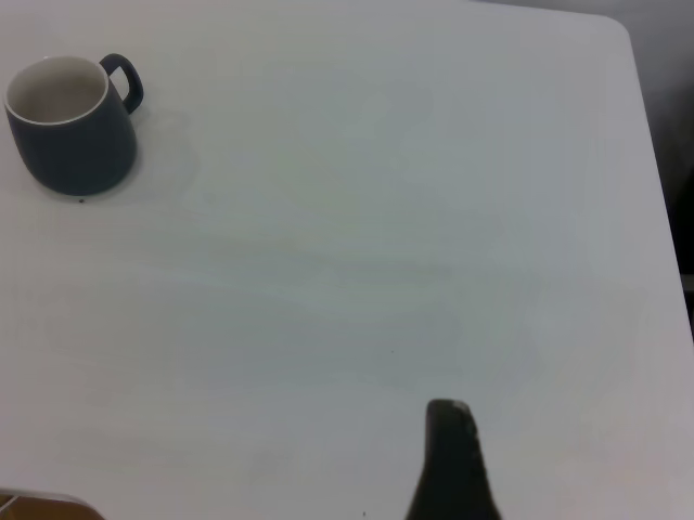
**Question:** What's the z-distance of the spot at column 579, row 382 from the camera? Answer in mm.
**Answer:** 512

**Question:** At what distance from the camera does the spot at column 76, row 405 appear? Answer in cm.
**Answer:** 48.9

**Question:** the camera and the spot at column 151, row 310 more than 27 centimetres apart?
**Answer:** yep

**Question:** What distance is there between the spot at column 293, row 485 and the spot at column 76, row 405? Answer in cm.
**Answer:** 17.1

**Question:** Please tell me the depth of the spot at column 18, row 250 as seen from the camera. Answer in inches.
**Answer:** 21.8

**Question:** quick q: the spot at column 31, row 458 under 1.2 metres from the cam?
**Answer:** yep

